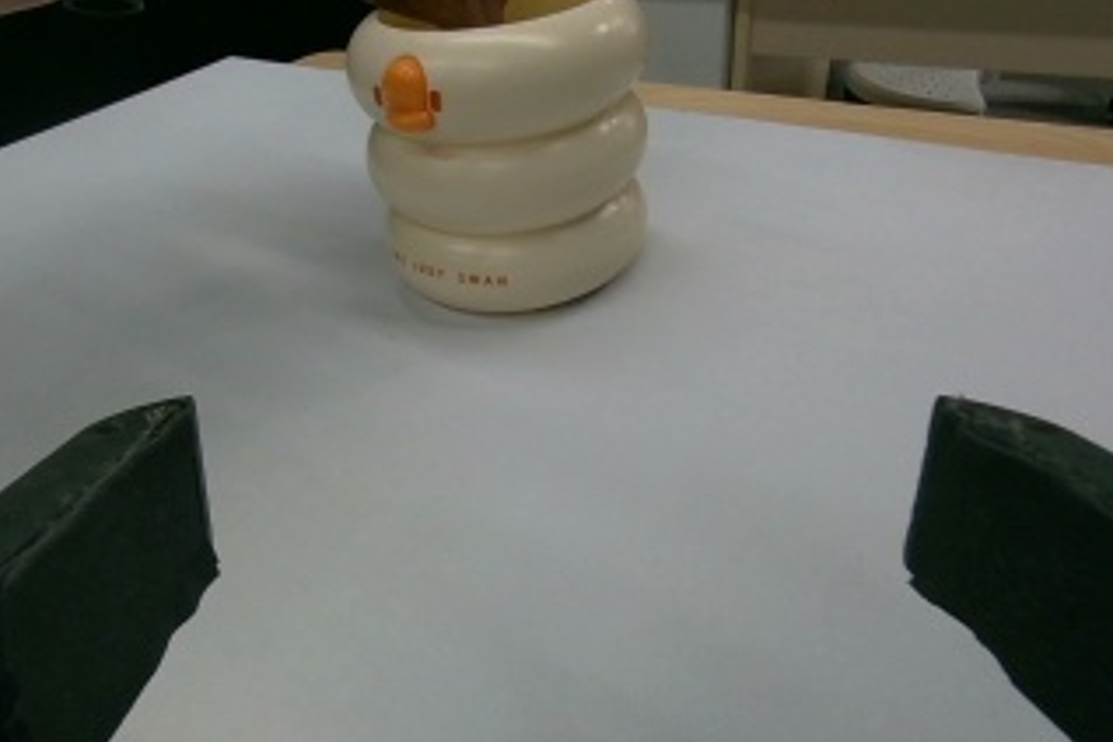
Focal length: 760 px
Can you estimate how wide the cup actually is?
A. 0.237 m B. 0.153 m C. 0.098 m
C.
